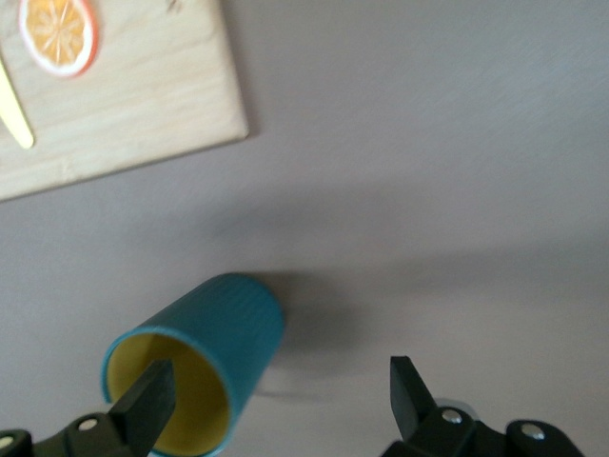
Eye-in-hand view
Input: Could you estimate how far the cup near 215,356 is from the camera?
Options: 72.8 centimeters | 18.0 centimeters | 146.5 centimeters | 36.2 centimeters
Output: 18.0 centimeters
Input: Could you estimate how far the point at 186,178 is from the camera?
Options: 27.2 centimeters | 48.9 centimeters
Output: 27.2 centimeters
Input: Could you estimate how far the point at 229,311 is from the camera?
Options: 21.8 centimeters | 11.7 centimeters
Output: 21.8 centimeters
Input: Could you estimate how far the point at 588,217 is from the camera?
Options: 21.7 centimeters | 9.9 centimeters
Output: 21.7 centimeters
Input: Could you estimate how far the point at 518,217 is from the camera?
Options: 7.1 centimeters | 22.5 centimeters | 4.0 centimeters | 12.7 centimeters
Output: 22.5 centimeters
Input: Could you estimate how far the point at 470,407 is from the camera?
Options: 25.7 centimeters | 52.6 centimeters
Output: 25.7 centimeters
